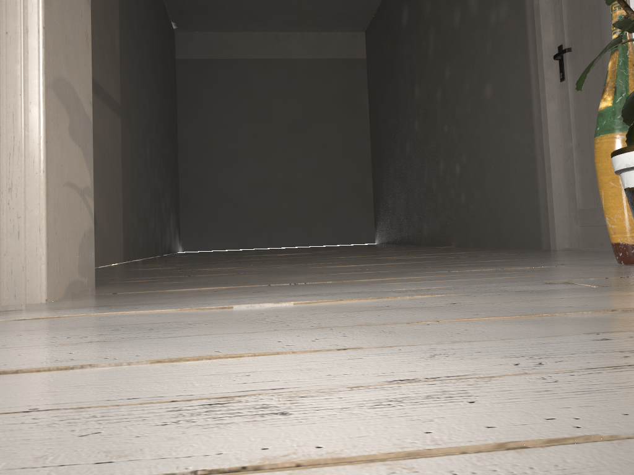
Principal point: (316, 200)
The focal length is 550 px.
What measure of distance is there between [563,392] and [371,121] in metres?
7.20

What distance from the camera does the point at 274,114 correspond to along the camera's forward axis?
297 inches

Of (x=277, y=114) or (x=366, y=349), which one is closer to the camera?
(x=366, y=349)

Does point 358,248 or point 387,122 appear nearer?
point 358,248

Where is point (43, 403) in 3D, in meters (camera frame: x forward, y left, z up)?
(0.48, 0.24, -0.18)

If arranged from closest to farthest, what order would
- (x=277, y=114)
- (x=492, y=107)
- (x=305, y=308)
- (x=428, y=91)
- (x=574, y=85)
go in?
(x=305, y=308) < (x=574, y=85) < (x=492, y=107) < (x=428, y=91) < (x=277, y=114)

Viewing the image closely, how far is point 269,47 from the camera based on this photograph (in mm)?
7608

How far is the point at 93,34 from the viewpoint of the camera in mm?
3437

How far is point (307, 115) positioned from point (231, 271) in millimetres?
5429

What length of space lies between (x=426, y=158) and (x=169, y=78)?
342 centimetres

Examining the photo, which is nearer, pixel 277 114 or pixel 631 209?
pixel 631 209

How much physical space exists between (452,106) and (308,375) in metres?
4.25

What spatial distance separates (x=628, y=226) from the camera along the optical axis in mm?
1711

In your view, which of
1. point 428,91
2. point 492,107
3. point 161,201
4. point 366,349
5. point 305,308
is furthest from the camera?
point 161,201

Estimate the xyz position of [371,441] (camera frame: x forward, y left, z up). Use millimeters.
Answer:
(360, -36, -159)

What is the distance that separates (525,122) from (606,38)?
27.8 inches

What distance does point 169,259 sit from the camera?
4326mm

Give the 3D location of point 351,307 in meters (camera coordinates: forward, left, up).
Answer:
(1.03, -0.07, -0.20)

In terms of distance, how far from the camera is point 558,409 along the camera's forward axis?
0.41 m

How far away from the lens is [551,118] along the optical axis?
319 cm

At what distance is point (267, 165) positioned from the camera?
7486 millimetres

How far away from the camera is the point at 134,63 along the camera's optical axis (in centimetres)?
469

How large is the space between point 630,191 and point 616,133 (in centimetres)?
65
